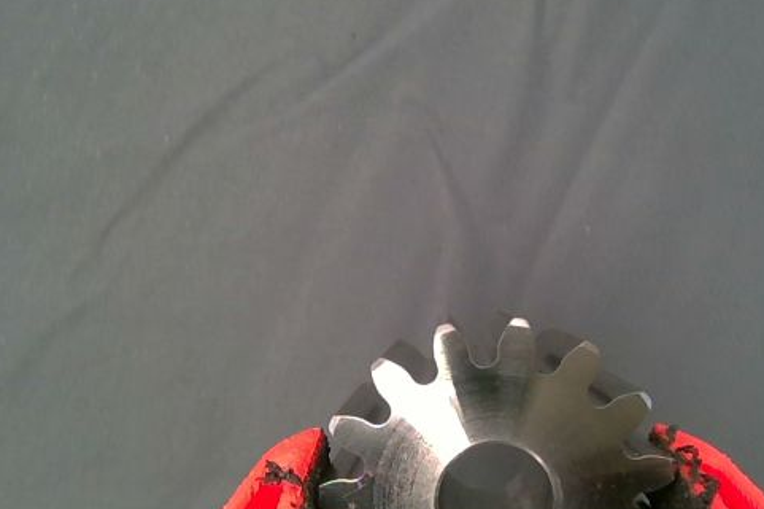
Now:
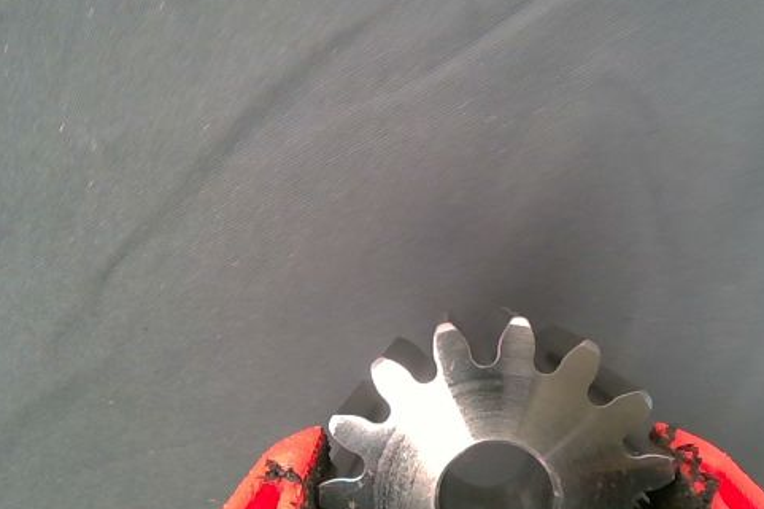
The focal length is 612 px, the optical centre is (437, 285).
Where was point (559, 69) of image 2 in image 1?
[380, 95]
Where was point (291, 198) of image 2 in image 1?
[221, 180]
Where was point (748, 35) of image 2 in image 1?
[494, 71]
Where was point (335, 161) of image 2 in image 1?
[247, 156]
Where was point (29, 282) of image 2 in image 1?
[57, 240]
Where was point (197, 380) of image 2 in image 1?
[165, 300]
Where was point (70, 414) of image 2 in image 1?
[83, 326]
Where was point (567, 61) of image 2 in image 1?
[385, 90]
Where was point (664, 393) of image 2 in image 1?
[470, 297]
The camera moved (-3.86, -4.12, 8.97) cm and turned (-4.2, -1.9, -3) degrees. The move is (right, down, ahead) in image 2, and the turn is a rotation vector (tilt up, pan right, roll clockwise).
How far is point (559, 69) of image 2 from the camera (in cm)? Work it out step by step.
Same point in image 1: (380, 95)
Lens distortion: small
With the camera's turn undone = (380, 95) rotated by (4.2, 1.9, 3) degrees = (411, 43)
Disparity in x = 411 − 559 = -148 px
Pixels from centre = 411 − 437 = -26 px
Depth = (focal length × move right − pixels from centre × move ahead) / disparity = (612 × (-3.86) − (-26) × 8.97) / (-148) = (-2362.32 − (-233.22)) / (-148) = -2129.1 / (-148) = 14.4 cm
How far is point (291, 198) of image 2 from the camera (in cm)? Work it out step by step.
Same point in image 1: (221, 180)
Lens distortion: small
With the camera's turn undone = (221, 180) rotated by (4.2, 1.9, 3) degrees = (247, 124)
Disparity in y = 124 − 198 = -74 px
Pixels from centre = 124 − 285 = -161 px
Depth = (focal length × move down − pixels from centre × move ahead) / disparity = (612 × (-4.12) − (-161) × 8.97) / (-74) = (-2521.44 − (-1444.17)) / (-74) = -1077.27 / (-74) = 14.6 cm
